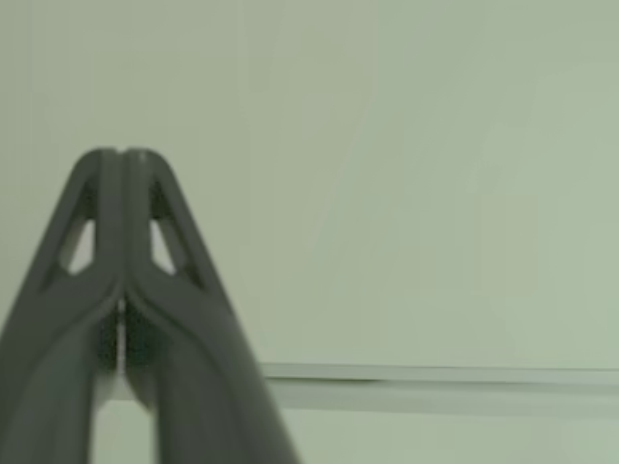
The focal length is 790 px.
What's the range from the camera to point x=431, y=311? 85.5 centimeters.
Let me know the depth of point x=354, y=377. 91.1 centimeters.
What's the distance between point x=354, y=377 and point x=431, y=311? 12.0 centimeters.
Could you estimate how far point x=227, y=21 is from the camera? 60.4 centimeters.
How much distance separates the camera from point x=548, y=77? 66.6 centimeters.
